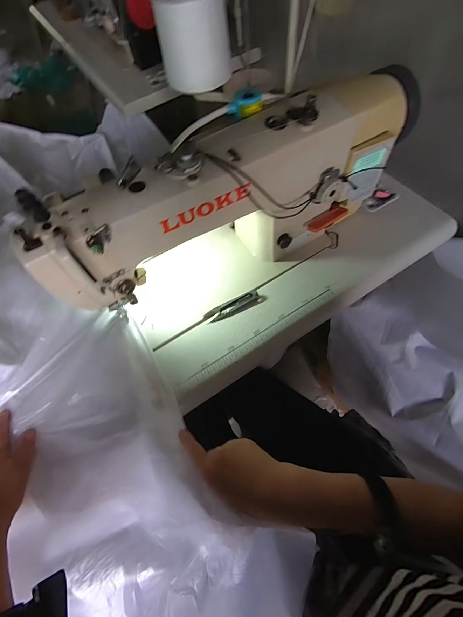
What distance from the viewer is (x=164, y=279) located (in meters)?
0.548

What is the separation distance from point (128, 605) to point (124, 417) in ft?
0.788

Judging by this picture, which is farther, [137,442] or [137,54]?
[137,54]

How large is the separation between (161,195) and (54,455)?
383 mm

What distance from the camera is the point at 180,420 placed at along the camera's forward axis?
41.5 centimetres

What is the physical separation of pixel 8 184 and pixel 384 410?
1.179 m

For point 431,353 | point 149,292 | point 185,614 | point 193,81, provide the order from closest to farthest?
point 185,614 → point 149,292 → point 431,353 → point 193,81

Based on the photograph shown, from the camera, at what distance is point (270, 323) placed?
47.5 cm

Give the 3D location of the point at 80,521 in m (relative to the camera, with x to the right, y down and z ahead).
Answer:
(-0.208, 0.292, 0.383)

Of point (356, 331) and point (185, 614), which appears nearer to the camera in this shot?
point (185, 614)

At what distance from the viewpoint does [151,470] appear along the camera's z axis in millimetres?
393

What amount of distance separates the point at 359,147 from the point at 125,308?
460 mm

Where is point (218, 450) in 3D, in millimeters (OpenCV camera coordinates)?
(-16, 175, 344)

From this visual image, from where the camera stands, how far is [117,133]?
118.7cm

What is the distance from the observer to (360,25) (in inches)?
28.96

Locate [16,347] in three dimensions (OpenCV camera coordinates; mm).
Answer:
(-355, 65, 463)

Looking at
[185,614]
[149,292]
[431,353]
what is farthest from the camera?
[431,353]

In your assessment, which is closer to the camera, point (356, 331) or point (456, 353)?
point (456, 353)

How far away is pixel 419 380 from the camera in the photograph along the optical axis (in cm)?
61.3

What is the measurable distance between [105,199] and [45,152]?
1194 mm

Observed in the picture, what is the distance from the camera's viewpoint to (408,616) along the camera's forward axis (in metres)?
0.227

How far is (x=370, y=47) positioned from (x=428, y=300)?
701 mm

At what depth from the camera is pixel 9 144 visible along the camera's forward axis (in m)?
1.113
